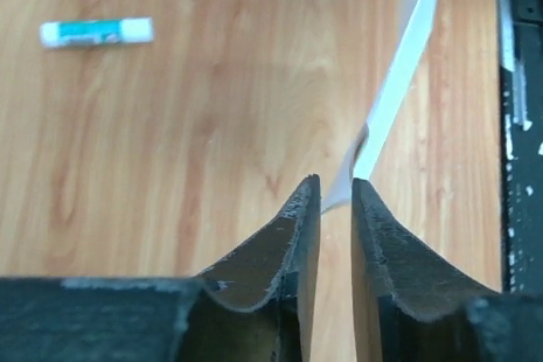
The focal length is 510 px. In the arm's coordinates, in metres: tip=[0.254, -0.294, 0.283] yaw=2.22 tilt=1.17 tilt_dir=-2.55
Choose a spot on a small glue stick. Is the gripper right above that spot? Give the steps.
Small glue stick: pixel (112, 32)
Spot straight below the gripper: (288, 241)
Offset right in the image ≈ -0.149 m
Offset up in the image ≈ 0.158 m
Image right, in the arm's axes = (cos(yaw), sin(yaw)) = (cos(2.22), sin(2.22)) = (-0.605, 0.797)
Image up, in the arm's axes = (-sin(yaw), cos(yaw)) = (-0.797, -0.605)
Move = offset right × image right + offset up × image up = -0.149 × (-0.605, 0.797) + 0.158 × (-0.797, -0.605) = (-0.036, -0.214) m
Goal = tip + move = (0.254, -0.294) + (-0.036, -0.214) = (0.218, -0.508) m
Length of the move = √((-0.036)² + (-0.214)²) = 0.217 m
Lined up (within 0.02 m)? 0.217 ≥ 0.02, so no
